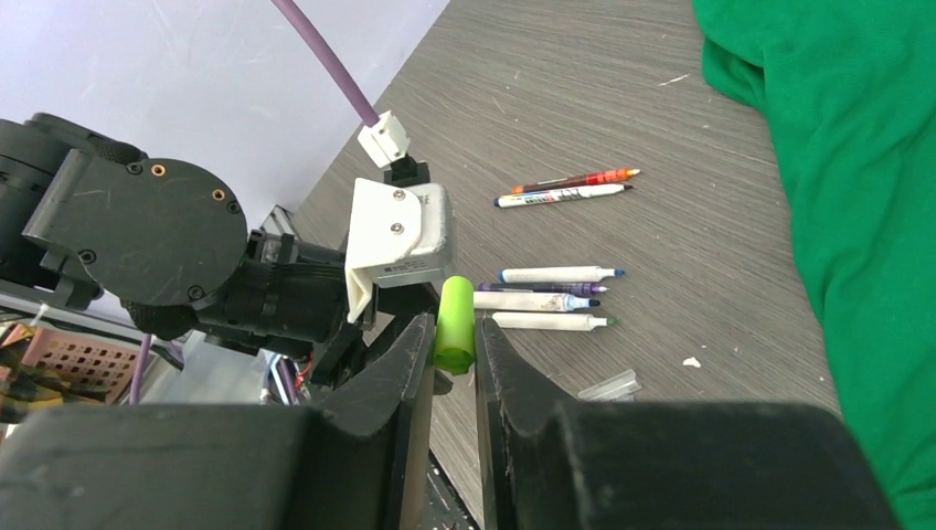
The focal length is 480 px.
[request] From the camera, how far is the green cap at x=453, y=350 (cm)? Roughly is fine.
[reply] ~13 cm
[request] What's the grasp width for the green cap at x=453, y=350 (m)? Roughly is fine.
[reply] ~0.01 m
